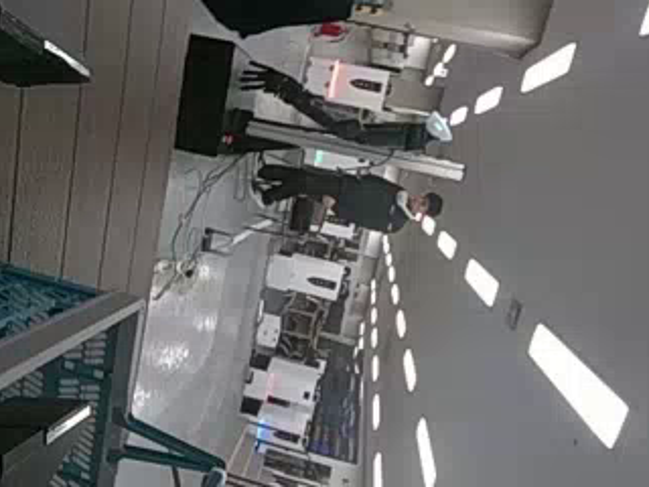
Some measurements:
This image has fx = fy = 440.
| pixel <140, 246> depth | 0.72 metres |
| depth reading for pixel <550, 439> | 2.96 metres |
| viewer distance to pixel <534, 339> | 3.46 metres |
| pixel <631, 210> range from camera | 2.77 metres |
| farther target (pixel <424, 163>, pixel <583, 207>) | Pixel <583, 207> |
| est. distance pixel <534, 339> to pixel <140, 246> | 3.42 metres |
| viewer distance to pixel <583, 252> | 3.15 metres |
